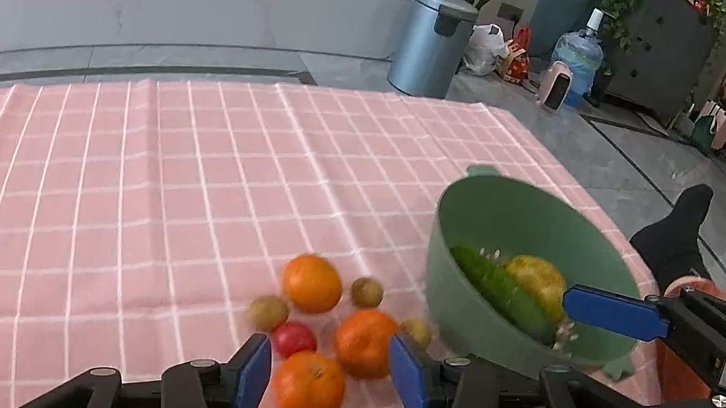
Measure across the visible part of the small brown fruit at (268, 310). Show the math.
Physical size ≈ 2.6 cm
Edge pixels: (251, 324), (282, 301)
Apparent size = √((282 − 251)² + (324 − 301)²) = 39 px
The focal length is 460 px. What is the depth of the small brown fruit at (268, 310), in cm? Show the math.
Depth = focal length × physical size / apparent size = 460 × 2.6 / 39 = 30.7 cm
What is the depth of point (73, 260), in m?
0.305
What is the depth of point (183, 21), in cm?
146.6
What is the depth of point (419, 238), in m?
0.419
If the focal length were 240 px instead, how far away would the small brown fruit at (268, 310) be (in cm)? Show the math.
Depth = focal length × physical size / apparent size = 240 × 2.6 / 39 = 16.0 cm
